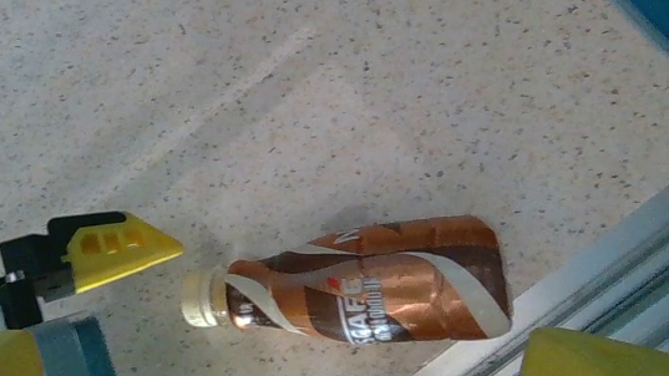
Query: left/right distance from the fingertips to the brown plastic bottle at x=370, y=293
Give it in metres. Return JSON. Positive means right.
Result: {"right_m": 0.043}
Query: Is the fingertip distance to the aluminium rail at x=569, y=280 shorter than 0.1 metres? Return JSON.
Result: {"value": false}
Query: Is the gripper going to be short of the brown plastic bottle at x=370, y=293 even after moving 0.2 metres in the direction it points? Return JSON.
Result: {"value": false}
